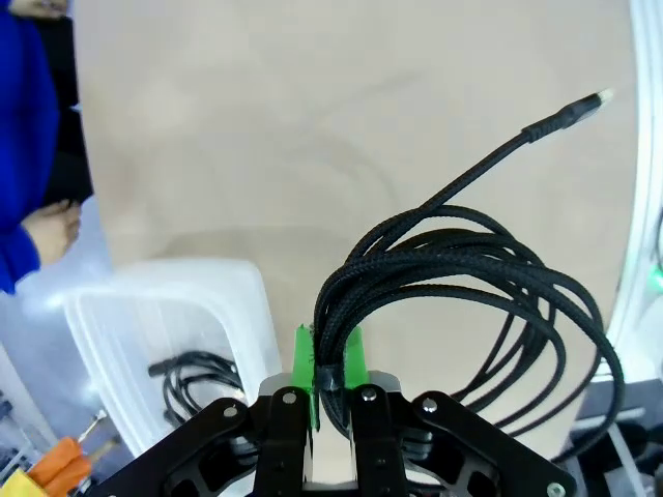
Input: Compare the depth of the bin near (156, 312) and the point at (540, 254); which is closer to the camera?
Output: the point at (540, 254)
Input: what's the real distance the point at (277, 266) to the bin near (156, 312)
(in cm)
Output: about 17.4 cm
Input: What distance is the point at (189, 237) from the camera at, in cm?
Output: about 39.2 cm
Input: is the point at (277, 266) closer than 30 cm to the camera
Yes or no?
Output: no
